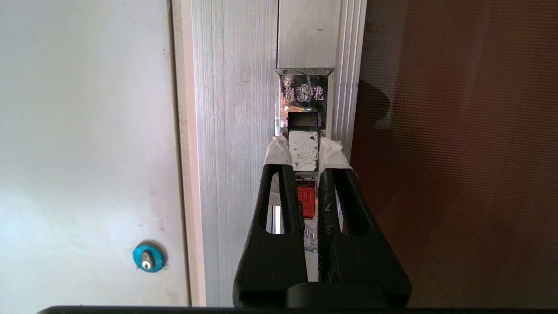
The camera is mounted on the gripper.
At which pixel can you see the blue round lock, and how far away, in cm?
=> 148,258, 39.8 cm
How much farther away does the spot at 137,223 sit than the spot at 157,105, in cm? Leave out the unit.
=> 5.3
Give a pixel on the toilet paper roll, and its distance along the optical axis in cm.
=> not in the image
